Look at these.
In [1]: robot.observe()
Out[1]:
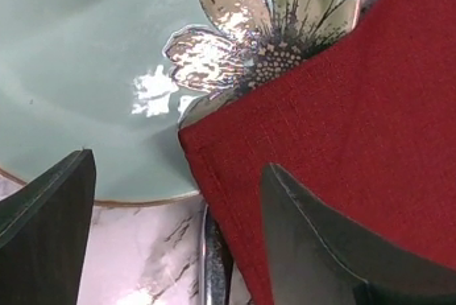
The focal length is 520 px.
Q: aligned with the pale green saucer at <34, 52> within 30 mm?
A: no
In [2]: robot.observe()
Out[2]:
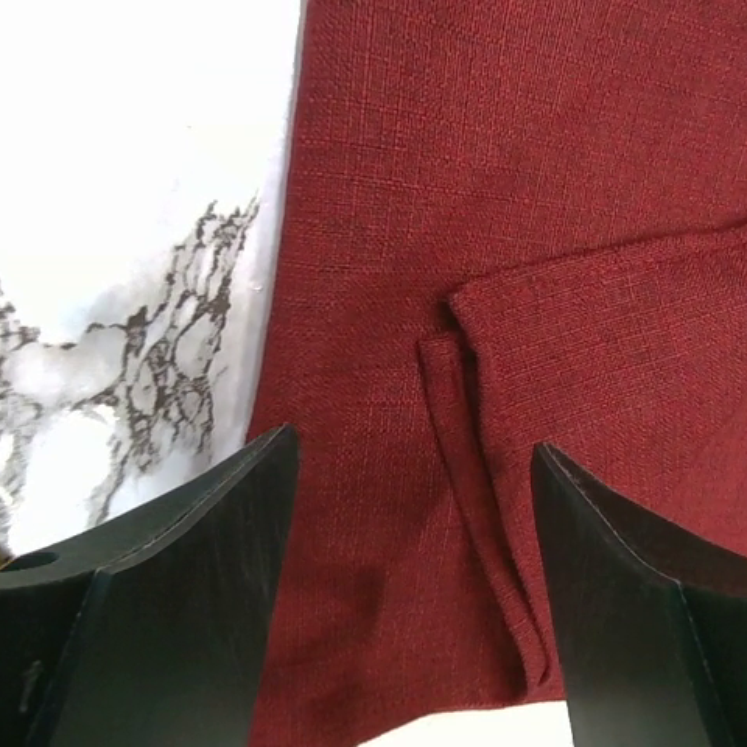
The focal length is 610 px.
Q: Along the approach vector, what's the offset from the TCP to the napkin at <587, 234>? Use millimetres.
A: 60 mm
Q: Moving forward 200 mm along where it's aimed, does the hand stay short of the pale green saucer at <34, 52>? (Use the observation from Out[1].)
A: no
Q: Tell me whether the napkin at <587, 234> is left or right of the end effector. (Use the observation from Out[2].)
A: right
